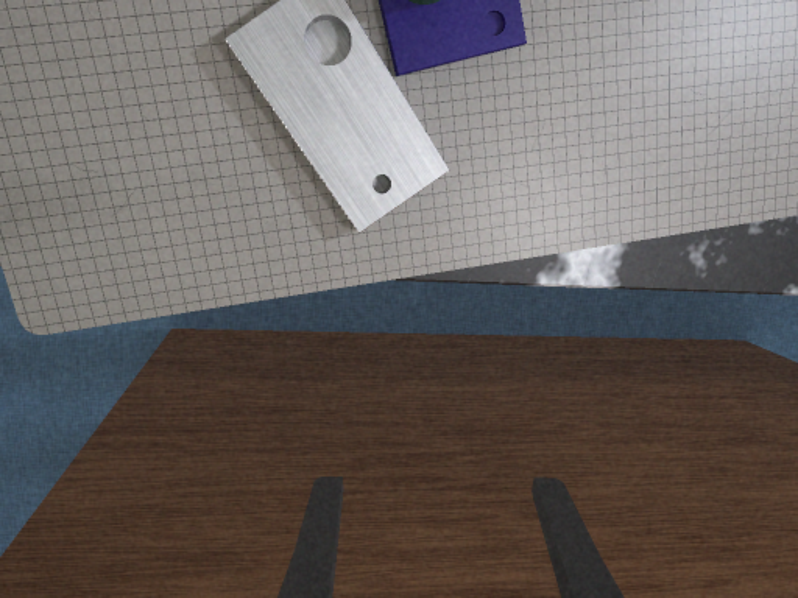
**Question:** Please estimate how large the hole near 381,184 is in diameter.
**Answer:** 1 cm.

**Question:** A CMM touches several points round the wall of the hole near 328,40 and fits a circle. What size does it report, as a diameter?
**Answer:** 3 cm.

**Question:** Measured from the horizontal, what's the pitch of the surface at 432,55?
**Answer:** 1°.

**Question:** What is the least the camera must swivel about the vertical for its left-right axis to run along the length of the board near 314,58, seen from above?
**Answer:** 56°.

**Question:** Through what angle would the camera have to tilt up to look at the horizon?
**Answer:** 73°.

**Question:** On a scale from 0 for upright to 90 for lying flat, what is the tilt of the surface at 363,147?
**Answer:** 90°.

